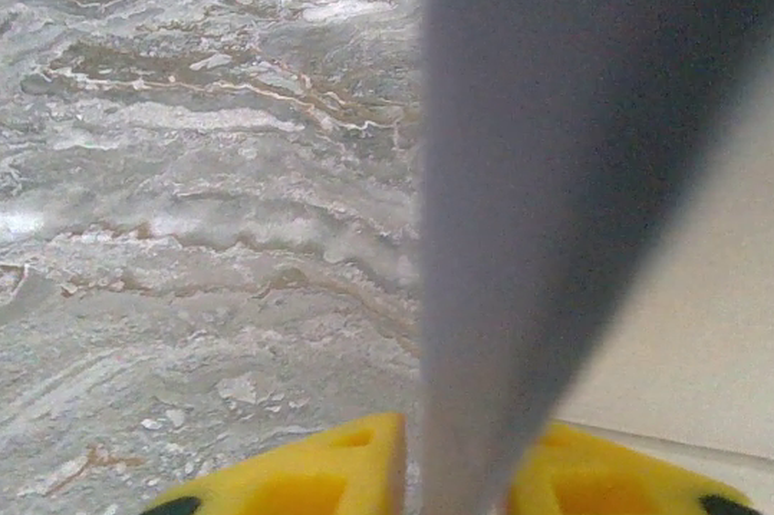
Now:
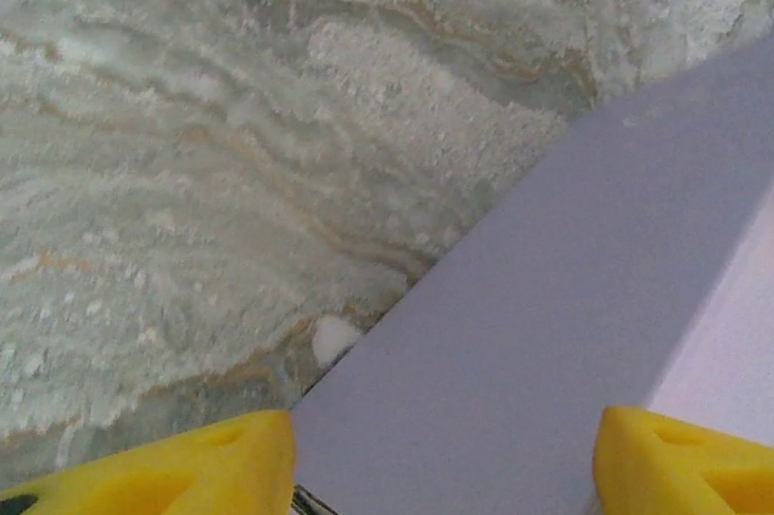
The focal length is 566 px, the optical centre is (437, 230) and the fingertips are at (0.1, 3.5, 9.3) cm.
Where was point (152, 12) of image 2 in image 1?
[247, 173]
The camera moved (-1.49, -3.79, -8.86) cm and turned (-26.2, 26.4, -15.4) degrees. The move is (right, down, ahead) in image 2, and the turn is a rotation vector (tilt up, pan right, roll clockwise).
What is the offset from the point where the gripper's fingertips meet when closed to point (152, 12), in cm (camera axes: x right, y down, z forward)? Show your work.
Match in image 1: (247, 173)
Lens distortion: small
Corrected for the turn = (247, 173) rotated by (26.2, -26.4, 15.4) degrees = (-148, -352)
Parallax in y = -352 - 12 = -364 px
Pixels from centre = -352 - 230 = -582 px
Depth = (focal length * move down - pixels from centre * move ahead) / parallax = (566 * (-3.79) - (-582) * (-8.86)) / (-364) = (-2145.14 - 5156.52) / (-364) = -7301.66 / (-364) = 20.1 cm
Right of the camera: about -10.3 cm
Down from the camera: about -7.9 cm
From the fingertips = (right, down, depth) - fingertips = (-10.3, -7.9, 20.1) - (0.1, 3.5, 9.3) = (-10.4, -11.4, 10.8) cm
Would closing now pinch that exact spot? no
